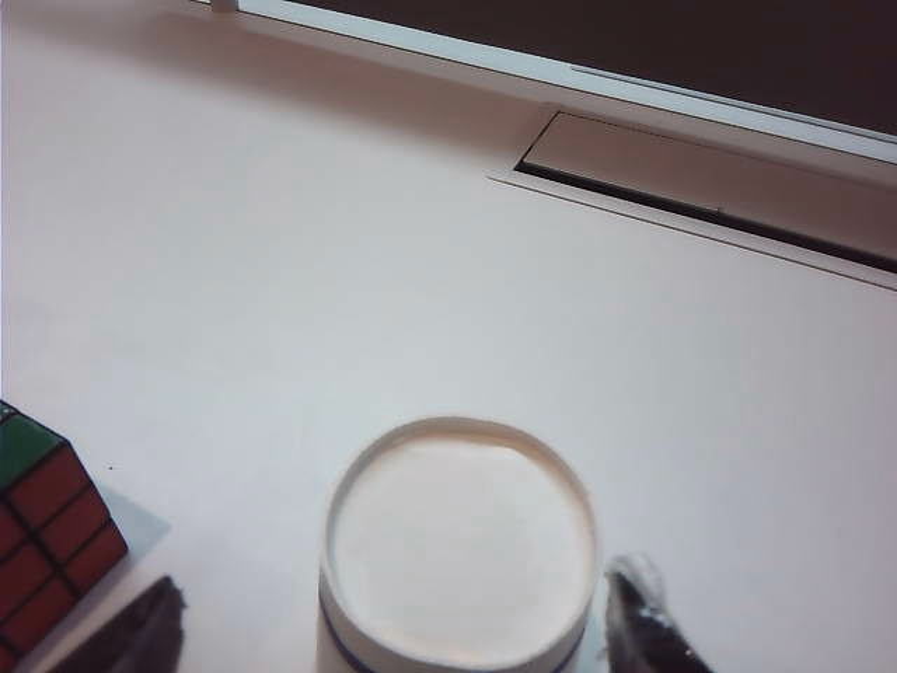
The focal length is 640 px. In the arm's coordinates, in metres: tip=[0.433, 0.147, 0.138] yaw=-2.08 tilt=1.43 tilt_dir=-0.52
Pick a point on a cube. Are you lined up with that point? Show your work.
Cube: pixel (49, 526)
Going straight down, the gripper lands at: (395, 633)
Offset right in the picture ≈ -0.094 m
Offset up in the picture ≈ 0.045 m
Picture right, in the arm's axes = (cos(yaw), sin(yaw)) = (cos(-2.08), sin(-2.08)) = (-0.487, -0.873)
Picture up, in the arm's axes = (-sin(yaw), cos(yaw)) = (0.873, -0.487)
Move = offset right × picture right + offset up × picture up = -0.094 × (-0.487, -0.873) + 0.045 × (0.873, -0.487) = (0.085, 0.060) m
Goal = tip + move = (0.433, 0.147) + (0.085, 0.060) = (0.518, 0.207) m
Distance to move = √(0.085² + 0.060²) = 0.104 m
Lined up (within 0.02 m)? 0.104 ≥ 0.02, so no
